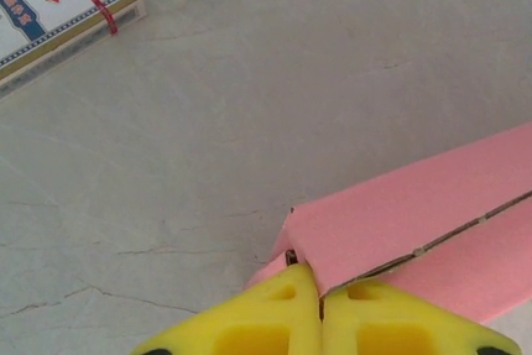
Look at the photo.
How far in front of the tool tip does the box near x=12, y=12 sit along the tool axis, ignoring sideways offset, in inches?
5.2in or so.
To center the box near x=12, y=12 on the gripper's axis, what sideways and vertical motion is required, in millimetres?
Move 128mm left and 22mm up.
